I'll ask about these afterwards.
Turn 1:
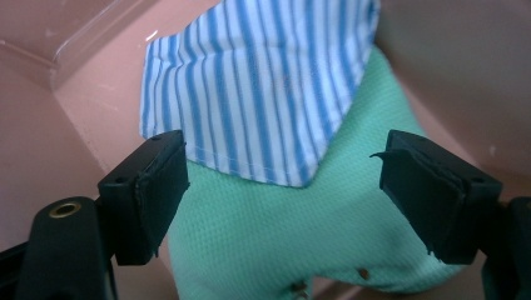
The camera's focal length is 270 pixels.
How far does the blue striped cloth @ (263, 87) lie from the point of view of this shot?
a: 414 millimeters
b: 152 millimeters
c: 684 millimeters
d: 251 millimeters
b
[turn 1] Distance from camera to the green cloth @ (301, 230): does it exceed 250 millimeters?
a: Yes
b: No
b
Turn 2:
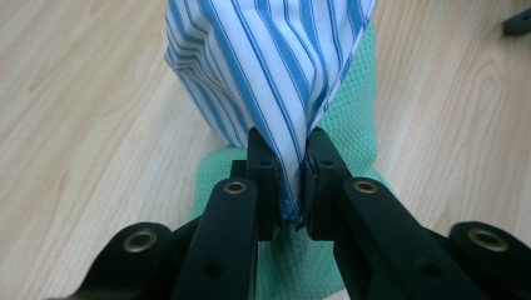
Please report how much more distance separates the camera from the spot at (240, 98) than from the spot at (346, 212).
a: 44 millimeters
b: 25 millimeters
b
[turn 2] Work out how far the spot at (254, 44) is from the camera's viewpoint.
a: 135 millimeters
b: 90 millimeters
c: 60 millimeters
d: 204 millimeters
b
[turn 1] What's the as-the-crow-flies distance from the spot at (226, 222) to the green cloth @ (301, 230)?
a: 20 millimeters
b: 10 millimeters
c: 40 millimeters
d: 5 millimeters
c
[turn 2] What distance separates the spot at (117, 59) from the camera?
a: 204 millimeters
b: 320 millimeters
a
